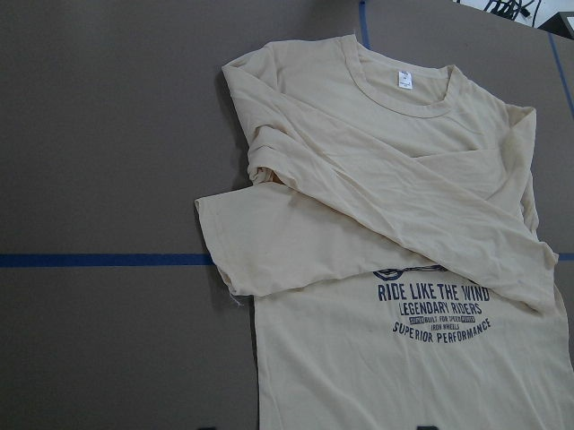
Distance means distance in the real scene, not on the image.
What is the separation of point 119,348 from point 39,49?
0.27 meters

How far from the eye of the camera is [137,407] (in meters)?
0.31

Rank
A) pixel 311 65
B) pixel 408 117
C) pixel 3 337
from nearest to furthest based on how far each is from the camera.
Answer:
pixel 3 337 → pixel 311 65 → pixel 408 117

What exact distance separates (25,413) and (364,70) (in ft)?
1.57

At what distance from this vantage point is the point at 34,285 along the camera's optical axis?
0.31 m

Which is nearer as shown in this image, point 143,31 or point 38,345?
point 38,345

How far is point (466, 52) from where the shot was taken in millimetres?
612

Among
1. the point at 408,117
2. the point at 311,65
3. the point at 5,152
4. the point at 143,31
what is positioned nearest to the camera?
the point at 5,152

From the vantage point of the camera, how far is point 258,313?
0.37m

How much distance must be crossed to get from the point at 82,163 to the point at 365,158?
28.9 centimetres

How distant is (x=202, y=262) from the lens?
1.197 ft

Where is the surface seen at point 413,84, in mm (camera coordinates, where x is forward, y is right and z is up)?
(542, 164, 173)

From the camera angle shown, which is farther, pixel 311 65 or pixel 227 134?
pixel 311 65

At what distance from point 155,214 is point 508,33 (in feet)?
2.10

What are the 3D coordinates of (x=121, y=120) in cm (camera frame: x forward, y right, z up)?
(37.3, -14.8, 8.7)

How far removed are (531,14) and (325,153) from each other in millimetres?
759

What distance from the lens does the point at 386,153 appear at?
0.49 meters

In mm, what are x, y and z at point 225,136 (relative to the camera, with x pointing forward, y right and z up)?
(412, -61, 80)

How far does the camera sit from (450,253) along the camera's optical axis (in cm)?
46.4

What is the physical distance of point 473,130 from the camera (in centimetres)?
56.2

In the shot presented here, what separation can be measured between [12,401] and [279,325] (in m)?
0.20

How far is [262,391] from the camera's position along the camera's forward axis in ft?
1.15

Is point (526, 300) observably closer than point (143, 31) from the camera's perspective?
No
